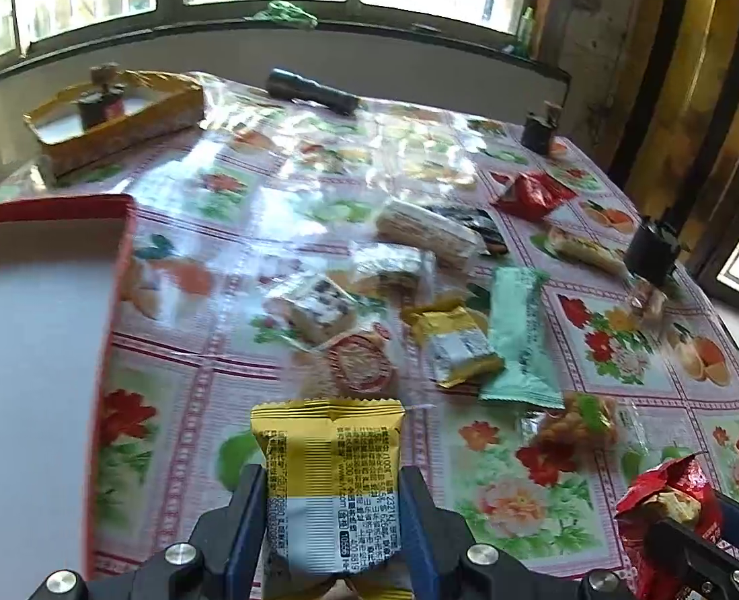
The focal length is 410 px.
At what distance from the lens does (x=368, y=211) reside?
1.241 feet

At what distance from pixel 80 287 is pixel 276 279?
0.440 ft

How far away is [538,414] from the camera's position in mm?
223

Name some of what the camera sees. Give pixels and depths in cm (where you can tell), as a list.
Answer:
- round cake [360, 364]: 21.5 cm
- yellow packet [454, 338]: 25.6 cm
- yellow box [113, 117]
- red tray [113, 290]: 18.8 cm
- black flashlight [312, 90]: 61.0 cm
- green packet [517, 330]: 26.5 cm

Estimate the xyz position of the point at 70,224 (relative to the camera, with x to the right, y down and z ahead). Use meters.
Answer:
(-0.209, -0.064, 0.238)

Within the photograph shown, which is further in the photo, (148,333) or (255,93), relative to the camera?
(255,93)

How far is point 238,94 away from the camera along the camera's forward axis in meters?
0.560

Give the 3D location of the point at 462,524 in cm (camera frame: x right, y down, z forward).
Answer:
(2.3, 5.1, 8.5)

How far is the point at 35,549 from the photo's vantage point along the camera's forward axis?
11.2cm

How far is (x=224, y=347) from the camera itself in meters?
0.237

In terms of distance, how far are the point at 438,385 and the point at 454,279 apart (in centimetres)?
10.9

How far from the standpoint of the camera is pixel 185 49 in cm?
106.5

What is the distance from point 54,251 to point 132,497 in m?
0.178

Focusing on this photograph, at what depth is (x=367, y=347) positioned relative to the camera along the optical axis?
0.737 feet

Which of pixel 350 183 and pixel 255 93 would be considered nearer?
pixel 350 183

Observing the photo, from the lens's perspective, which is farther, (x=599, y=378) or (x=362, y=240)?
(x=362, y=240)

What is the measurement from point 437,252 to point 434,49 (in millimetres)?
1169

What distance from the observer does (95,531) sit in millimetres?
138
